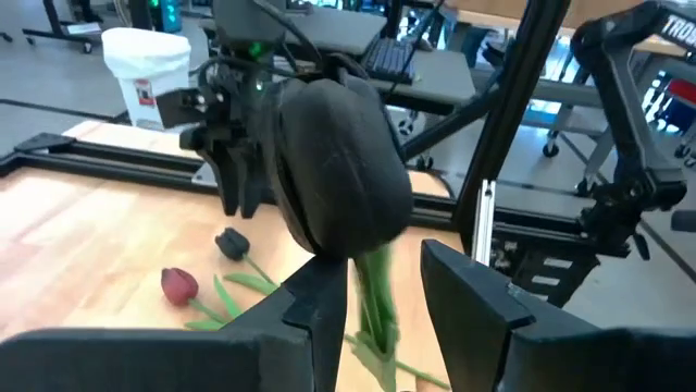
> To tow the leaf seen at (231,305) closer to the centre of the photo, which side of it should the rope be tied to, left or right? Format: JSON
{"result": "right"}
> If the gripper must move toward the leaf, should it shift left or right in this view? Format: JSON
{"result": "left"}
